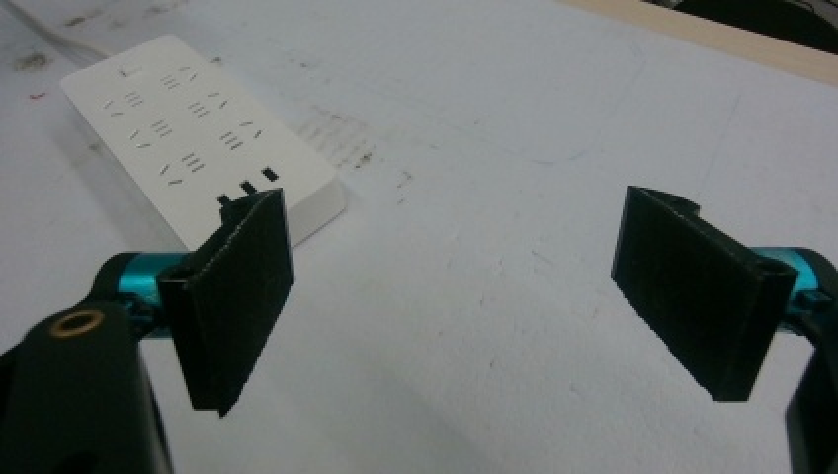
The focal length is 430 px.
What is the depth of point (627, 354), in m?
0.205
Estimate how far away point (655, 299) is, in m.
0.095
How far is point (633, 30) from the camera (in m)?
0.368
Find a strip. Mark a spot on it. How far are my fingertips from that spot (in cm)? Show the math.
Where the fingertips would meet: pixel (452, 261), depth ≈ 11.2 cm
Strip: pixel (196, 139), depth ≈ 25.8 cm
Forward = object depth − fingertip depth = 25.8 − 11.2 = 14.6 cm
Right of the fingertips ≈ -14.3 cm
Down from the fingertips ≈ -6.5 cm
Straight-line distance = √(forward² + right² + down²) = √(14.6² + (-14.3)² + (-6.5)²) = 21.4 cm
